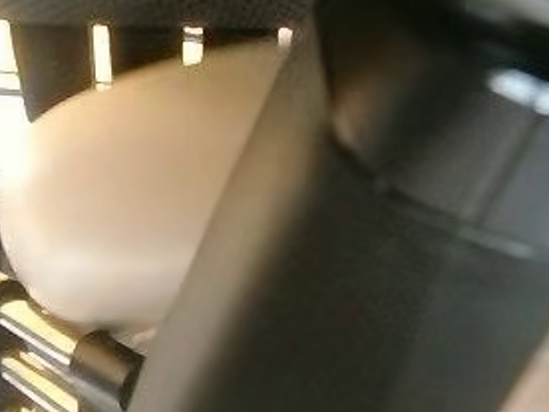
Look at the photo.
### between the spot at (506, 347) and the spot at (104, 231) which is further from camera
the spot at (104, 231)

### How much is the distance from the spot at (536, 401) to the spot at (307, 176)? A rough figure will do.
3 inches

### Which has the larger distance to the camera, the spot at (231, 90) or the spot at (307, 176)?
the spot at (231, 90)

